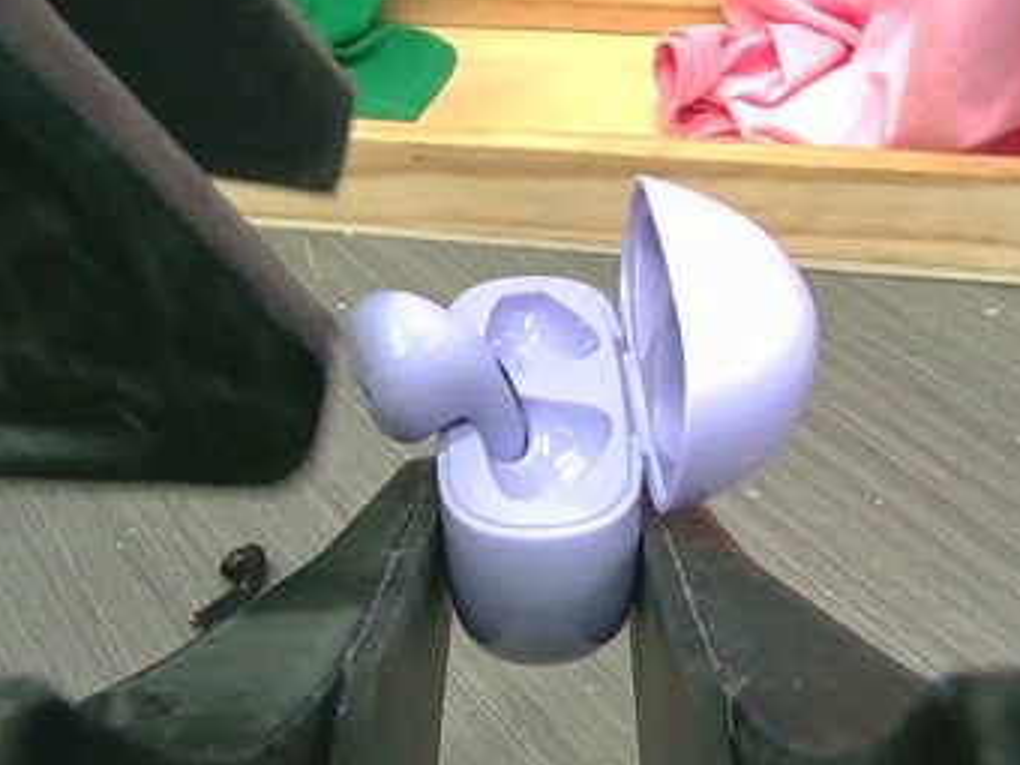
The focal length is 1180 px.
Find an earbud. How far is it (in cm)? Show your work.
Location: (430, 373)
Endpoints: (353, 356), (511, 388)
Size in pixels = √((511 − 353)² + (388 − 356)²) = 161 px
Real size ≈ 1.6 cm
Depth = focal length × real size ÷ size in pixels = 1180 × 1.6 ÷ 161 = 11.7 cm
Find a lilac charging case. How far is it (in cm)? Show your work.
Location: (670, 397)
Endpoints: (447, 567), (752, 223)
Size in pixels = √((752 − 447)² + (567 − 223)²) = 460 px
Real size ≈ 4.6 cm
Depth = focal length × real size ÷ size in pixels = 1180 × 4.6 ÷ 460 = 11.8 cm
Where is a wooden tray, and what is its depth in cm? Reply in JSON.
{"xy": [535, 139], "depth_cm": 49.7}
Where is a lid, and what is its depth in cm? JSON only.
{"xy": [715, 304], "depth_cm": 11.2}
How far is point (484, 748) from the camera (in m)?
0.328
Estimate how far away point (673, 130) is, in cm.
57.6
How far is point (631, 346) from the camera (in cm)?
13.2
